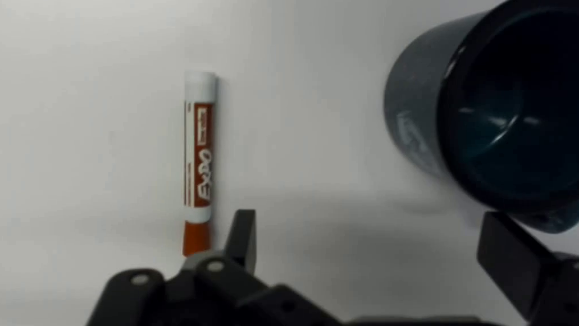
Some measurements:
**Question:** How far off is the spot at x=253, y=278 from whoever took this picture? Report lengths in metres. Roughly is fine. Return JSON.
**Answer:** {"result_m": 0.11}

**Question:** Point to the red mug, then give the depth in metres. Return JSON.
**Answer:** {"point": null, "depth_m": null}

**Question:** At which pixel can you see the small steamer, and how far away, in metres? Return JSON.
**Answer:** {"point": null, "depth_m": null}

**Question:** How far does the camera sit from the spot at x=398, y=93? Report lengths in metres. Roughly is fine. Return JSON.
**Answer:** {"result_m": 0.23}

**Question:** Where in the image do you see an enamel mug, and how far from the camera (in metres)? Return JSON.
**Answer:** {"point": [424, 92], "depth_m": 0.18}

